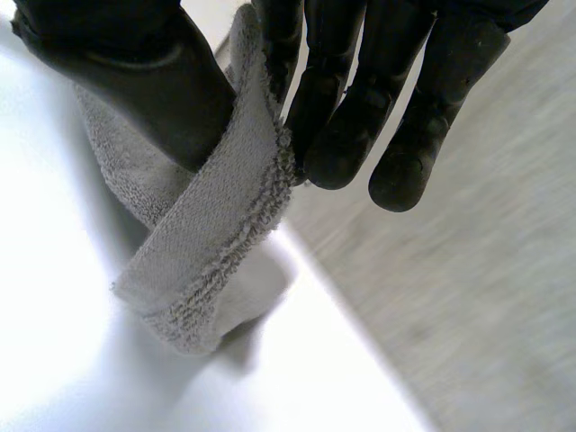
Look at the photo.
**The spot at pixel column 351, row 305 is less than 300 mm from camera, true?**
no

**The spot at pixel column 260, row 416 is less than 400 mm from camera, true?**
yes

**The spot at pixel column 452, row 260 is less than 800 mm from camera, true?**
yes

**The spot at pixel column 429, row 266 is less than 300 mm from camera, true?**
no

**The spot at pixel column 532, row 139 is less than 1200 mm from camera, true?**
yes

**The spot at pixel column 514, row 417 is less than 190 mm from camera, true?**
no

